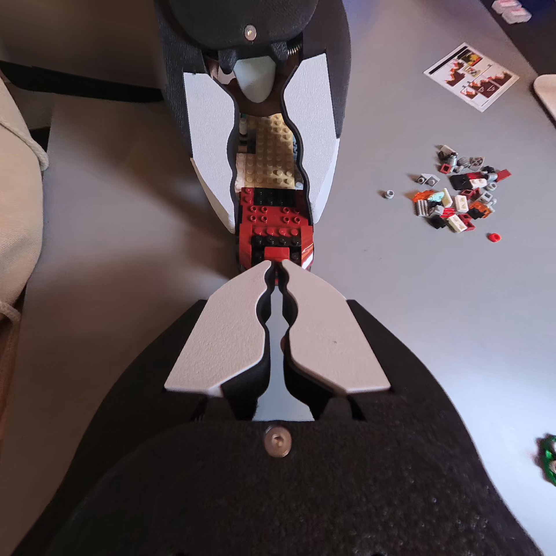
the surface at (x=21, y=351) depth (cm): 15.3
depth offset the surface at (x=554, y=71) relative to the surface at (x=211, y=130) (cm): 16.4
the surface at (x=237, y=183) distance from lens (cm): 18.4
front-most of the surface at (x=308, y=251), the surface at (x=115, y=156): surface at (x=308, y=251)
the surface at (x=316, y=352) depth (cm): 7.4
